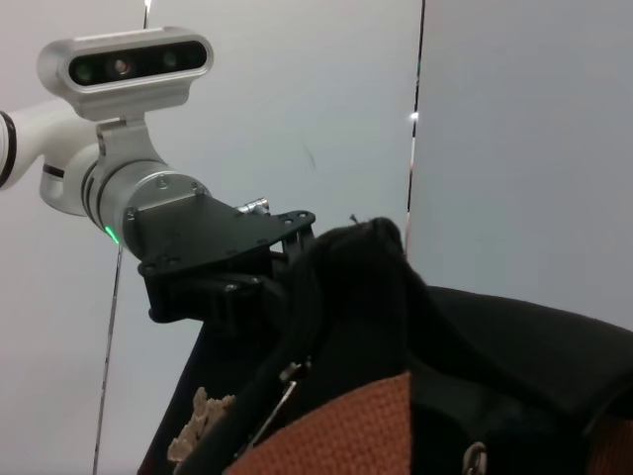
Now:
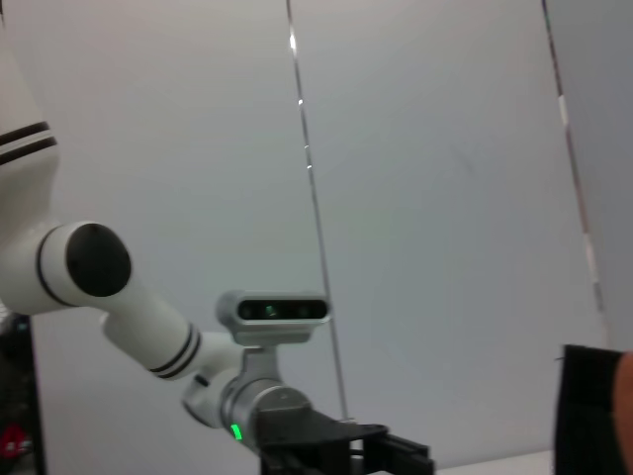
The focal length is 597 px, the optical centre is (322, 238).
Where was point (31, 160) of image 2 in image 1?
out of view
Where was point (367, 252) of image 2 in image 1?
hidden
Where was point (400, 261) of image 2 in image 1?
hidden
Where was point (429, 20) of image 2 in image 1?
out of view
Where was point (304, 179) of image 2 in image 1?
hidden
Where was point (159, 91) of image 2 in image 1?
out of view
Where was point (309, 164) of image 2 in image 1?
hidden
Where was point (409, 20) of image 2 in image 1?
out of view
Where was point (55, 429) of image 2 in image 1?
out of view
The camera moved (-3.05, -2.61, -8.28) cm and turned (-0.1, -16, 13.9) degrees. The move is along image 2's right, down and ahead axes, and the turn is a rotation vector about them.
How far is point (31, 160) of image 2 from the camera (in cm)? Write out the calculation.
Match in image 1: out of view, so can't triangulate
Depth ≈ 46.6 cm
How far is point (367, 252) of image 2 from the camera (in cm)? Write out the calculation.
Match in image 1: hidden, so can't triangulate
Depth ≈ 86.6 cm
